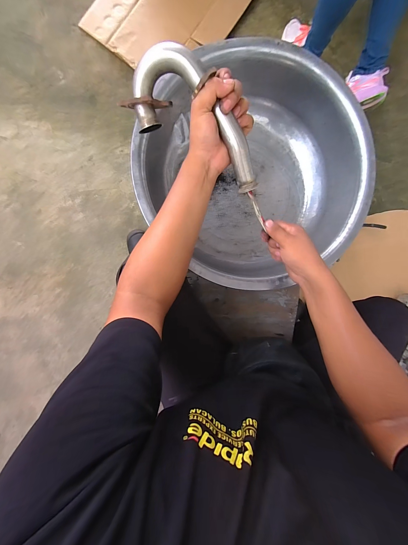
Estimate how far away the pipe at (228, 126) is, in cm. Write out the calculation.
Edges: (130, 106), (255, 181)
True span ~ 21.9 cm
Apparent span = sqrt((255 - 130)**2 + (181 - 106)**2) = 146 px
Focal length ~ 210 px
Distance = focal length * true span / apparent span = 210 * 21.9 / 146 = 31.5 cm
